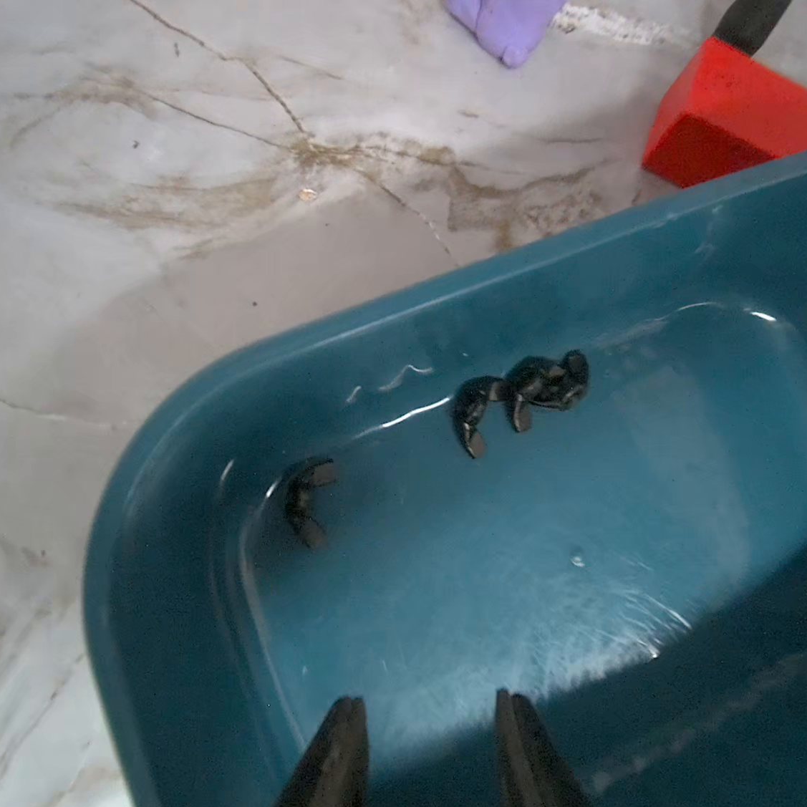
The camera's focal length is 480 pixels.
TCP line-up move for the red block: 10.2cm right / 10.7cm up
gripper tip distance to the purple toy: 20.3cm
the red block approach depth from fingertips: 12.8cm
